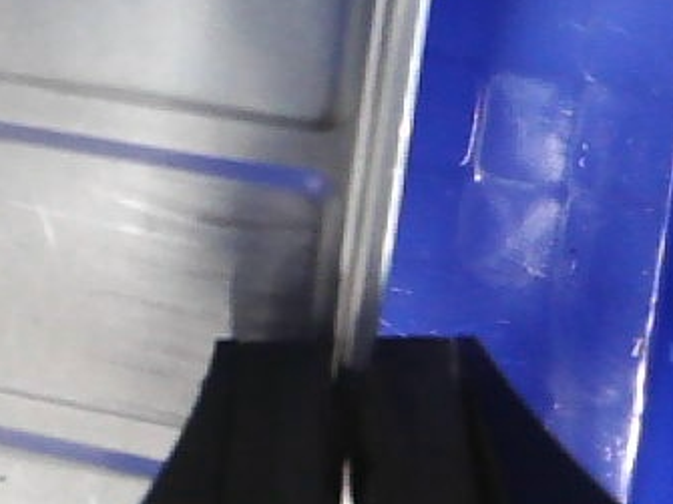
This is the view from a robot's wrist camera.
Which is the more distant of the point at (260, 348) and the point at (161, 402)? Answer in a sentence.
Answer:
That would be the point at (161, 402).
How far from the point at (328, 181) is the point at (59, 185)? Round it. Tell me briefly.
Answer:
Approximately 4cm.
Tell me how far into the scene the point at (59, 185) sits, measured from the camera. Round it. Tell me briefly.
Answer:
About 13cm from the camera.
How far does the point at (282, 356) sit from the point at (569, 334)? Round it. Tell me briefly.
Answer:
Roughly 19cm.
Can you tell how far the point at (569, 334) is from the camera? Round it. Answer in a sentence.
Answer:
I'd estimate 27cm.
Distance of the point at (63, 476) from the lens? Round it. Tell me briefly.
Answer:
14cm, roughly.
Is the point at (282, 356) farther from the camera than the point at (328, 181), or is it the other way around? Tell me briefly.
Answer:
the point at (328, 181)
